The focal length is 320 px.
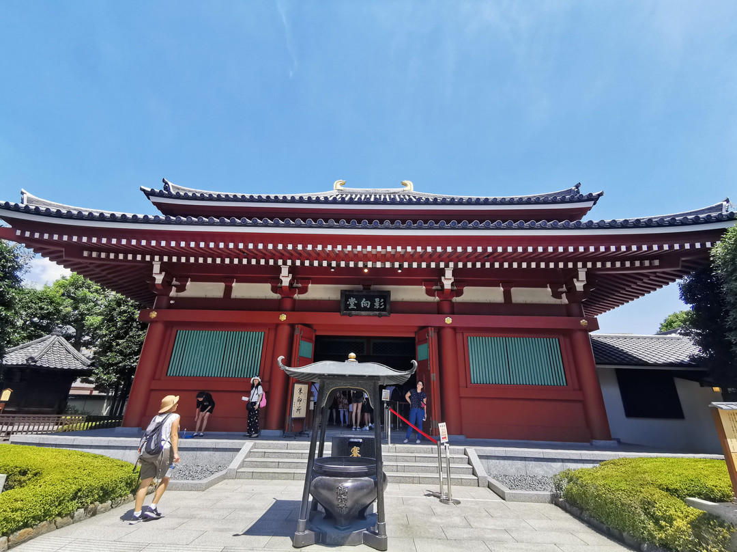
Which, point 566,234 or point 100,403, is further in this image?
point 100,403

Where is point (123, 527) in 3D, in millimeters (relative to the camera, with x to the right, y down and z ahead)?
(-3401, 3477, 4477)

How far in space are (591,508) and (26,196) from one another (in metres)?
14.7

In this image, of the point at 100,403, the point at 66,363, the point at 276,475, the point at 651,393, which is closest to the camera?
the point at 276,475

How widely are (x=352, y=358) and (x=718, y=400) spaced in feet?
46.4

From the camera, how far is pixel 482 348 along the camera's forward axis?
31.7ft

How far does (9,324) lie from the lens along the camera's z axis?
41.3 feet

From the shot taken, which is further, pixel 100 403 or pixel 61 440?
pixel 100 403

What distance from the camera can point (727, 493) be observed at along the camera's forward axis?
14.1 feet

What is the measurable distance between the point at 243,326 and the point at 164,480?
5517 millimetres

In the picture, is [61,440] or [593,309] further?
[593,309]

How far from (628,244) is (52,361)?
25.0 metres

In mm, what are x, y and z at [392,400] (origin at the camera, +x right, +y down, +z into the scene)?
(989, 5231, 13562)

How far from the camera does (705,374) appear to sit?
10781 millimetres

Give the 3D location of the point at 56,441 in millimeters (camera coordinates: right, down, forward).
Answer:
(-7324, 3882, 7574)

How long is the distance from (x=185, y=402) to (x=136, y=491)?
12.9 feet

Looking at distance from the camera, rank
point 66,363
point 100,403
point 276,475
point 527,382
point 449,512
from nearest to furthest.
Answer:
point 449,512 → point 276,475 → point 527,382 → point 66,363 → point 100,403

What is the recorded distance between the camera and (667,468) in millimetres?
5160

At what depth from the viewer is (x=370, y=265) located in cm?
896

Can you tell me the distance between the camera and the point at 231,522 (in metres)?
4.64

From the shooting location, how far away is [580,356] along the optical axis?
9.18 metres

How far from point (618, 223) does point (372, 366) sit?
707 cm

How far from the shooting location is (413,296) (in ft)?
33.9
